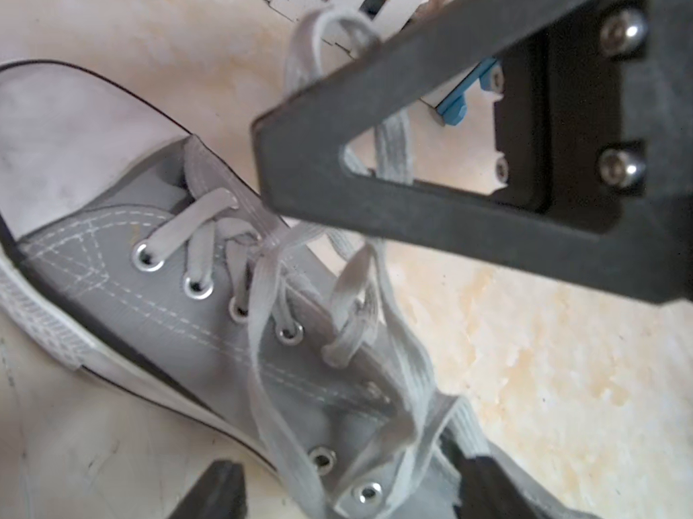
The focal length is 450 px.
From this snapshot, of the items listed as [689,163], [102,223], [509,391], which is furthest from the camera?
[509,391]

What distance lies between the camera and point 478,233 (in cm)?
8.2

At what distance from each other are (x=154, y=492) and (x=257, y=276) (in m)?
0.08

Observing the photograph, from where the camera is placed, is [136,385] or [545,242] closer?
[545,242]

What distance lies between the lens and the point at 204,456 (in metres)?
0.16

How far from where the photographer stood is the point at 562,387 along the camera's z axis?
0.29 metres

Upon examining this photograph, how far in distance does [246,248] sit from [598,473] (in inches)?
10.10

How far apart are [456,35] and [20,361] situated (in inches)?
5.99

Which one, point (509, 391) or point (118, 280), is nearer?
point (118, 280)

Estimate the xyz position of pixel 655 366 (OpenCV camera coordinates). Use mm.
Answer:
(251, 81, 374)

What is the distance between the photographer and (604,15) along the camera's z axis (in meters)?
0.07

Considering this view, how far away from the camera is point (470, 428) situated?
0.14 metres

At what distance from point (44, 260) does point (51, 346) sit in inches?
1.04

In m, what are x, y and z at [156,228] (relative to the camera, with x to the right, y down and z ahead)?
(-0.058, -0.009, 0.138)

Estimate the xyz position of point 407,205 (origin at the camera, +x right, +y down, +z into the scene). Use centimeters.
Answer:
(1.1, -0.9, 8.0)

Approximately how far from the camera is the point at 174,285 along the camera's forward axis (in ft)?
0.45

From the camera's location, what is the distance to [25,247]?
4.96 inches

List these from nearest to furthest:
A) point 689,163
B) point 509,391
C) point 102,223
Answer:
point 689,163 → point 102,223 → point 509,391

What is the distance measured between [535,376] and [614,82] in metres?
0.24

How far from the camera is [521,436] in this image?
0.26 meters

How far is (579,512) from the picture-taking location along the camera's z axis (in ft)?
0.51

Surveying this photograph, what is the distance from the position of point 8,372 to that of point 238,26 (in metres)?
0.21

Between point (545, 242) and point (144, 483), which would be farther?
point (144, 483)
